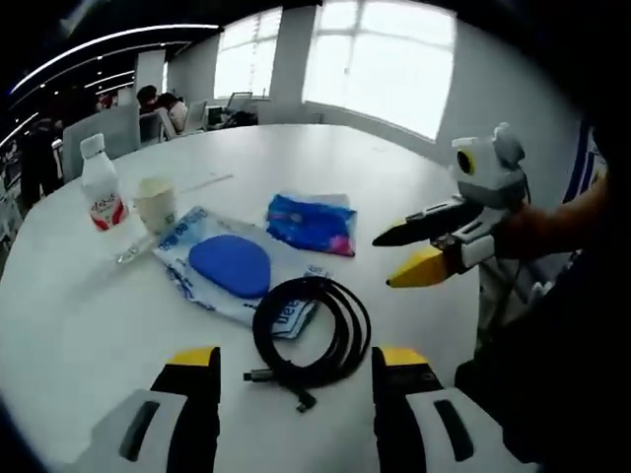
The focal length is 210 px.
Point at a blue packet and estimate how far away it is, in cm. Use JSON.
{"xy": [308, 226], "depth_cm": 30.3}
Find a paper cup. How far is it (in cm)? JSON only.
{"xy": [154, 201], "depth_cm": 20.6}
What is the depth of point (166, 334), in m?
0.167
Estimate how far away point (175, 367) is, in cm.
6.6
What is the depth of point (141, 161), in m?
0.529
